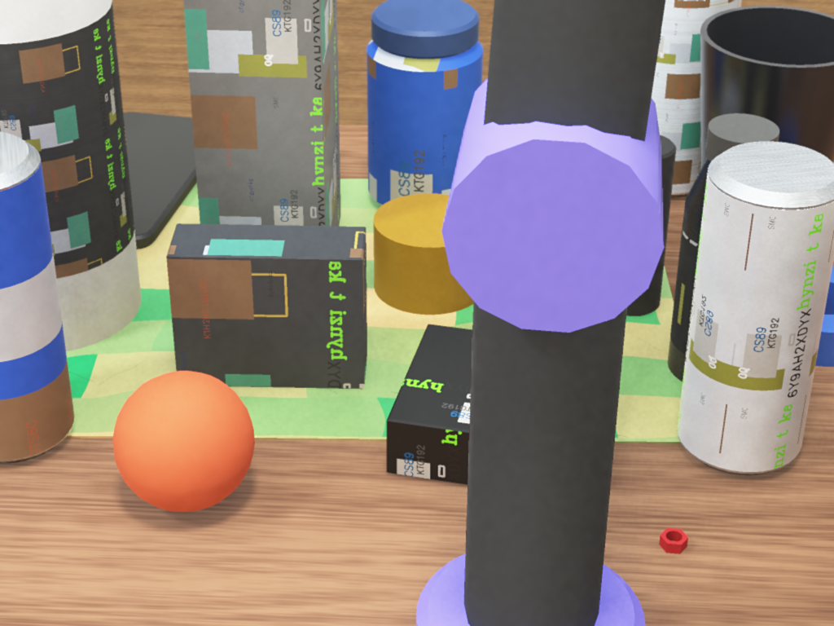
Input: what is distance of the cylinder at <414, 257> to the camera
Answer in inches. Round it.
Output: 30in
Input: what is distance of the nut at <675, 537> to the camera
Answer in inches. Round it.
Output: 25in
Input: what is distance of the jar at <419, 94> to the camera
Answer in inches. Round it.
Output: 32in
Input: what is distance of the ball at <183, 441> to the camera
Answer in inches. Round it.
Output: 24in
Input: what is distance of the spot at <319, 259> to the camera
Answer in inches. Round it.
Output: 27in
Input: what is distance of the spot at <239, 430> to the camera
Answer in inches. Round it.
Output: 24in
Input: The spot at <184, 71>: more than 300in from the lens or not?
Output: no
